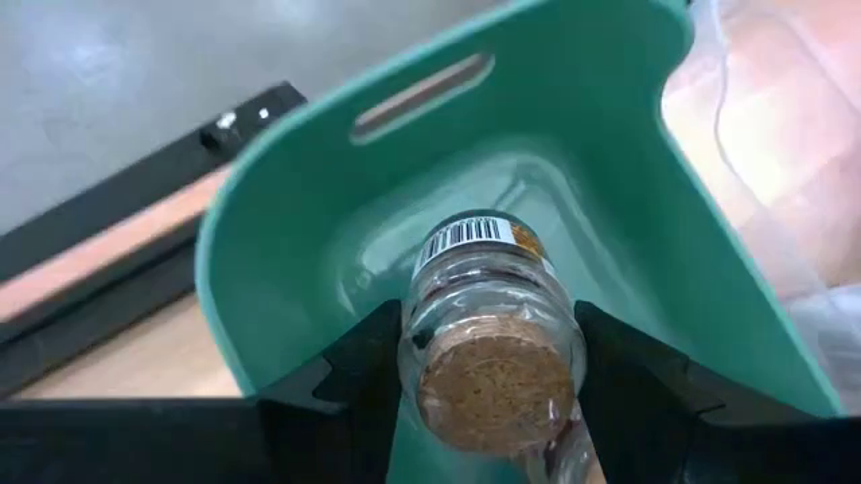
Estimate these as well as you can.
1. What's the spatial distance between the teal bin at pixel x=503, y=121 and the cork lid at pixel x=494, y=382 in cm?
11.9cm.
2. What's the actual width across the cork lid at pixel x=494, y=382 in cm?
2.9cm.
